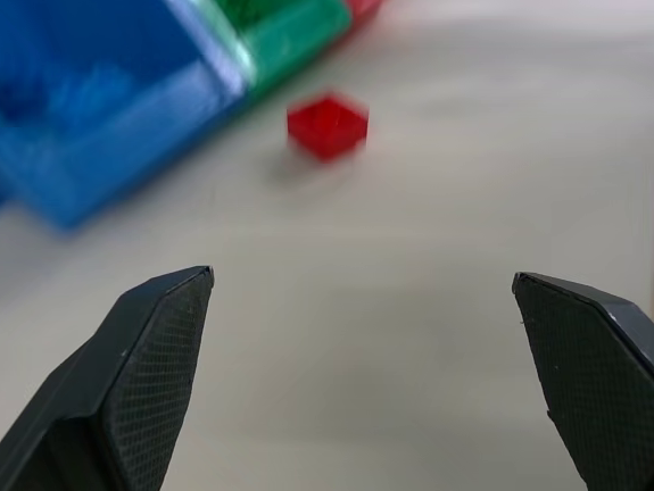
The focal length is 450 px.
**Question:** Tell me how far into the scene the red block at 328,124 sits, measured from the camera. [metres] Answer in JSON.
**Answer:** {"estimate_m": 0.244}

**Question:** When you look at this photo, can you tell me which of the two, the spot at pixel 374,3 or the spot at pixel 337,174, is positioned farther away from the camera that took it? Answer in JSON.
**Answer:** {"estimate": "spot at pixel 374,3"}

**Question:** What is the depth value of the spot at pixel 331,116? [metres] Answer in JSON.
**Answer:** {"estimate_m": 0.247}

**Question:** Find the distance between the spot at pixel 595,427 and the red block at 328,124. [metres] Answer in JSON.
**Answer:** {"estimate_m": 0.203}

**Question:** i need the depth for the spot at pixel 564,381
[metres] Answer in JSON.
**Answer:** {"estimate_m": 0.080}

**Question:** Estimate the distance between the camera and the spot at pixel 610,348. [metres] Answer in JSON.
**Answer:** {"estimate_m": 0.067}

